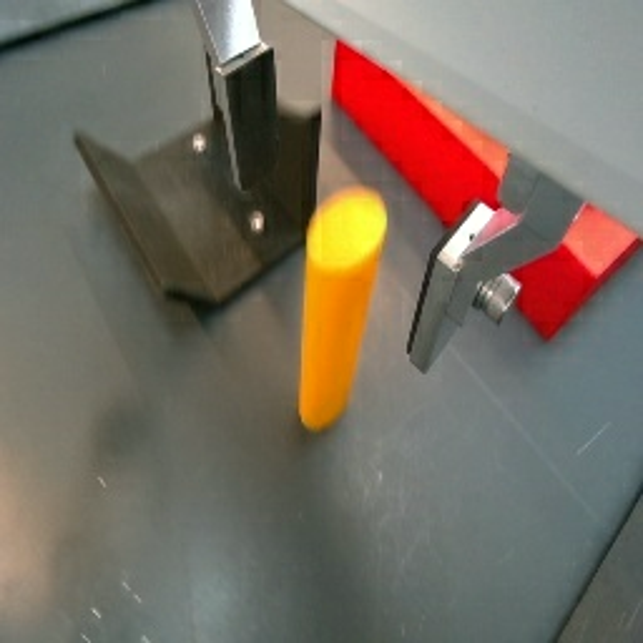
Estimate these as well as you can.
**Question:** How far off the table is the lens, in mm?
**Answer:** 201 millimetres.

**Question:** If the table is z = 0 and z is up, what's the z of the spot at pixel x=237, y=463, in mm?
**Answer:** 0 millimetres.

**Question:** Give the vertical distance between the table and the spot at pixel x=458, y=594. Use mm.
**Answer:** 0 millimetres.

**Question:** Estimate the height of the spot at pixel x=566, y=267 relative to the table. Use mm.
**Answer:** 41 millimetres.

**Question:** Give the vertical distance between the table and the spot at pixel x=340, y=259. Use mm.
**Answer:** 101 millimetres.

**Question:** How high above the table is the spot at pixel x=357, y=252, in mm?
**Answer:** 101 millimetres.

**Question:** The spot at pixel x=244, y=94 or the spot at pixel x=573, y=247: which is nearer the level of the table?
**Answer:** The spot at pixel x=573, y=247.

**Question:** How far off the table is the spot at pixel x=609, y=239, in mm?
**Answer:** 50 millimetres.

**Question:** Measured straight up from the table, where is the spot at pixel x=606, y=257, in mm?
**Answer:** 49 millimetres.

